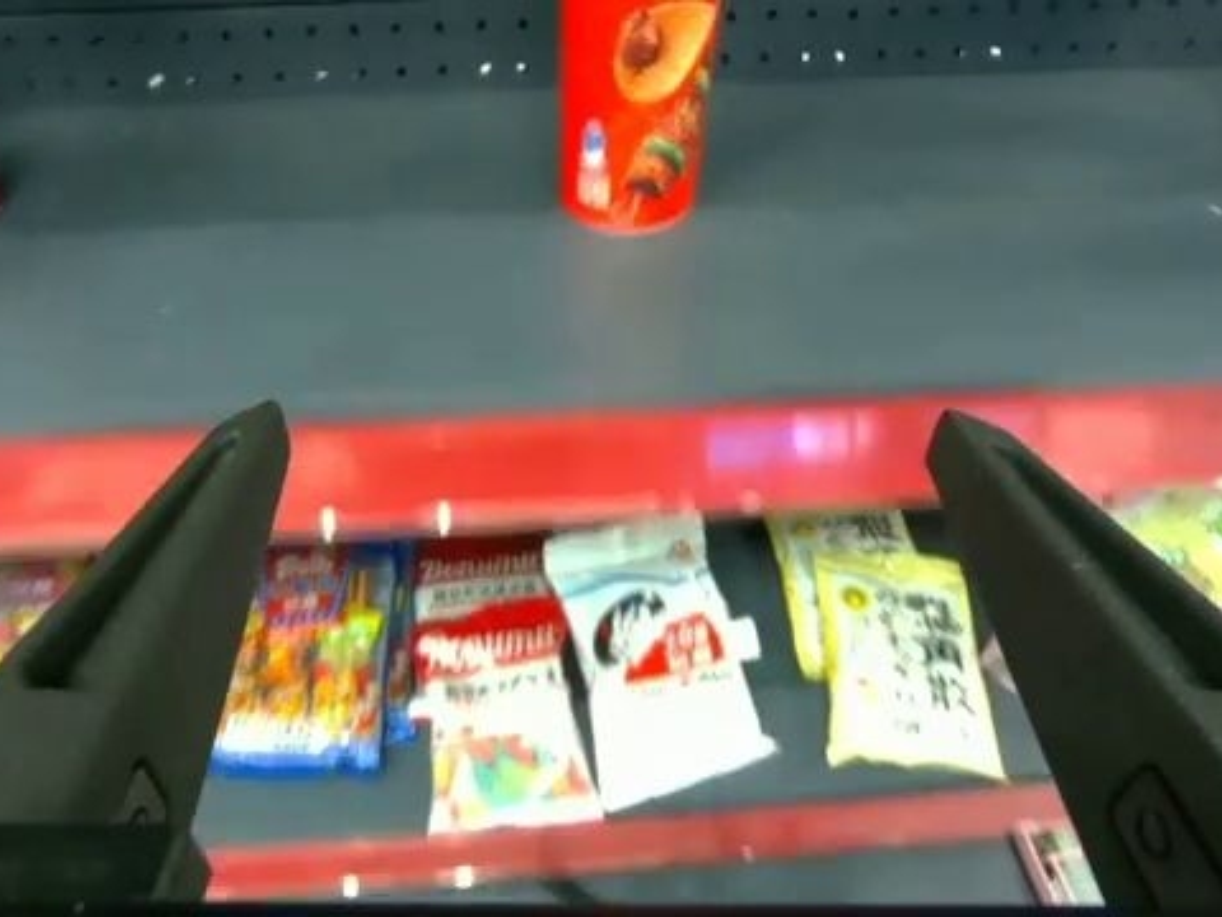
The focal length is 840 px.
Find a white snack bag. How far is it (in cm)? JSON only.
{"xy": [663, 645], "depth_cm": 65.8}
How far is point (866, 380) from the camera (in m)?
0.32
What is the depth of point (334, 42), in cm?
48.6
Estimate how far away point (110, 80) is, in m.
0.49
